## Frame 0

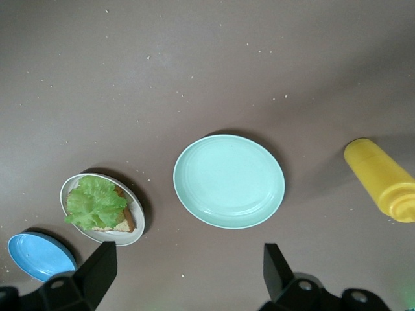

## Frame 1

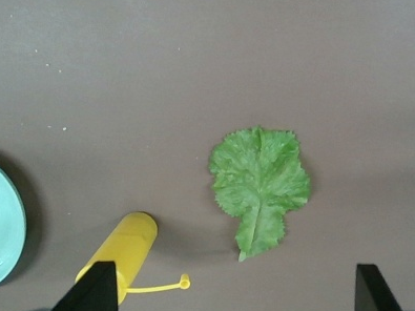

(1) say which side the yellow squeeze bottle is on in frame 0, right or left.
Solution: right
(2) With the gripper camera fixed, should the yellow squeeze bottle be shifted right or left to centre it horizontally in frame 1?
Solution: right
